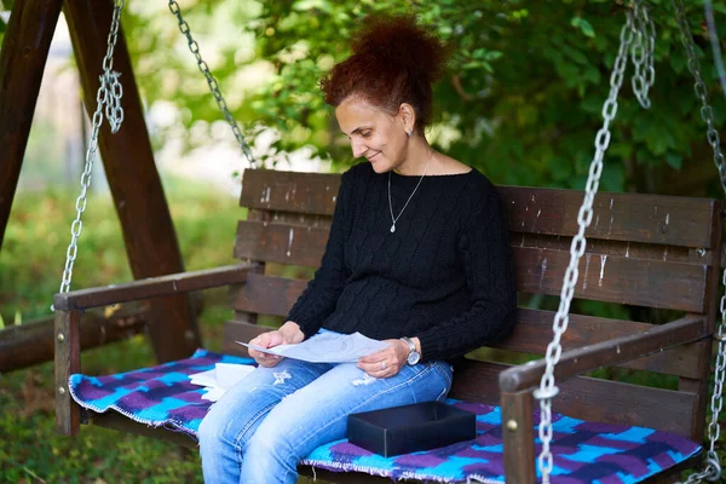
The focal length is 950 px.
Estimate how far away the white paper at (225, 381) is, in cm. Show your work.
Edges: (202, 399), (252, 365)
Real span ≈ 22.4 cm
Apparent span = √((252 − 202)² + (399 − 365)²) = 60 px
Depth = focal length × real span ÷ apparent span = 950 × 22.4 ÷ 60 = 354.7 cm
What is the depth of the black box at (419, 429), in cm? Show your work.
Edges: (347, 439), (476, 418)
Real span ≈ 39.7 cm
Apparent span = √((476 − 347)² + (439 − 418)²) = 131 px
Depth = focal length × real span ÷ apparent span = 950 × 39.7 ÷ 131 = 287.9 cm
